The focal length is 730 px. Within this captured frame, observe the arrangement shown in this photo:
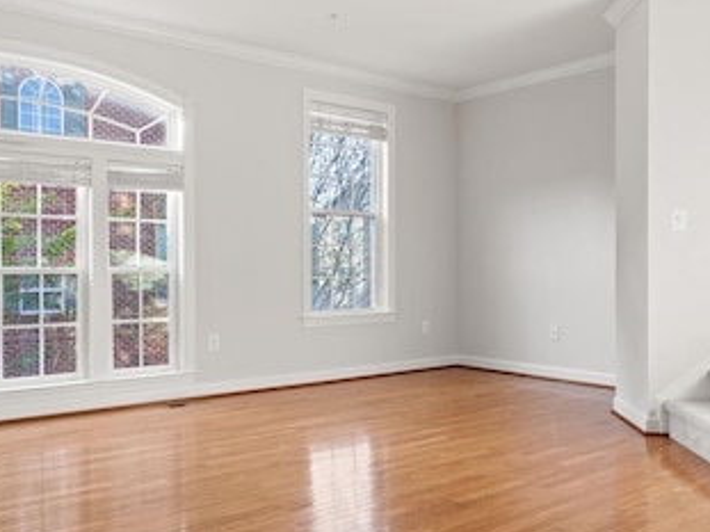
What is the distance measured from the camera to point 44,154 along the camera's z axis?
463 cm

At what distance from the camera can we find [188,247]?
17.2 feet

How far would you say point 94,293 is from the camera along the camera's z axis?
189 inches

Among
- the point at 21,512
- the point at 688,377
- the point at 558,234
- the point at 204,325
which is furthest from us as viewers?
the point at 558,234

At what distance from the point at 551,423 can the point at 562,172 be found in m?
2.54

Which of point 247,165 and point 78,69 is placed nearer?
point 78,69

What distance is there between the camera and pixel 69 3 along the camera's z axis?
4.62m

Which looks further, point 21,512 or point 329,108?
point 329,108

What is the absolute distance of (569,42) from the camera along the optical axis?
18.6 ft

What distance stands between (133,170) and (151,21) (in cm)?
102

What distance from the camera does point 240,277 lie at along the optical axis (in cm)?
559

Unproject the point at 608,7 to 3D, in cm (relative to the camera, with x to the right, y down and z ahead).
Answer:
(163, -167, 492)

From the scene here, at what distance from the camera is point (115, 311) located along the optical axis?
497 centimetres

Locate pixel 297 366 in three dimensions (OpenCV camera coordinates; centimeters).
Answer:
(-48, 84, 597)

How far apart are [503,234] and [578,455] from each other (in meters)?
3.28

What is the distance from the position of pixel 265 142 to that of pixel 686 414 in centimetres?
354

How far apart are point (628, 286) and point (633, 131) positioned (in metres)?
0.96

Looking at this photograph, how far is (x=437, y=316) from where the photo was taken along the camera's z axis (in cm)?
708

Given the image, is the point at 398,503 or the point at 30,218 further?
the point at 30,218

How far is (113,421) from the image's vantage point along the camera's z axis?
4.50 meters

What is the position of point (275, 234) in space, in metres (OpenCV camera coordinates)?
(-0.65, -0.25, 5.80)

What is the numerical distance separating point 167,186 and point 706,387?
12.2ft

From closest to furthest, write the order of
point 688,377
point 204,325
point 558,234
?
point 688,377 < point 204,325 < point 558,234
